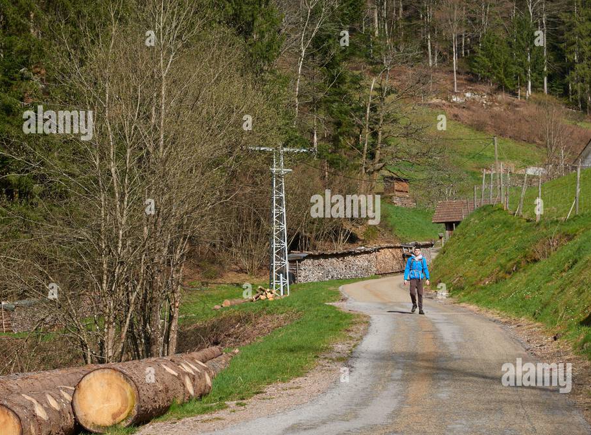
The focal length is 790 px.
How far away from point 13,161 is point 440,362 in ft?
80.4

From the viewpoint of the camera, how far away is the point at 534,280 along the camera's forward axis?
2684 centimetres

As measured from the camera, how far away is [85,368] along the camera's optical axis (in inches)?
575

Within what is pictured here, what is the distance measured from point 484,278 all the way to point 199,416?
69.4 feet

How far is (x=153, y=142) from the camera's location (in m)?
20.4

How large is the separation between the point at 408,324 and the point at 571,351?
627 cm

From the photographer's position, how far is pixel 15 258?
795 inches

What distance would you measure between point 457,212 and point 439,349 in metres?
39.0

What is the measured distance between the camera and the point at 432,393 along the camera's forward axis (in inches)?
548

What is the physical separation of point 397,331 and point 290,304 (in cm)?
1125

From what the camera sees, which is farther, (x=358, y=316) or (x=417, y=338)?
(x=358, y=316)

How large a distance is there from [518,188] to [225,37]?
837 inches

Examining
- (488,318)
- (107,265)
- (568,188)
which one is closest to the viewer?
(107,265)

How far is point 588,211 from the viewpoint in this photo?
30.9m

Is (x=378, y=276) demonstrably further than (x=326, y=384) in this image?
Yes

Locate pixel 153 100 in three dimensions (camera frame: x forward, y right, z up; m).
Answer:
(20.72, -3.66, 3.02)

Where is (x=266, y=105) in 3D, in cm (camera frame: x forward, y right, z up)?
(3652, -134, 514)

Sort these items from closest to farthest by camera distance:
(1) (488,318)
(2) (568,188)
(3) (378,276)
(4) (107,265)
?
(4) (107,265), (1) (488,318), (2) (568,188), (3) (378,276)

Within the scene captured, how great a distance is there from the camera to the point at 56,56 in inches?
987

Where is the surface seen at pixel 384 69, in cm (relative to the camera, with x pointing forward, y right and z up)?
(6512, 738, 1225)

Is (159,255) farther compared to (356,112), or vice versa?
(356,112)

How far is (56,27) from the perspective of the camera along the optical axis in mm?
38025

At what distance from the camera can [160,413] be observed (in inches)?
533
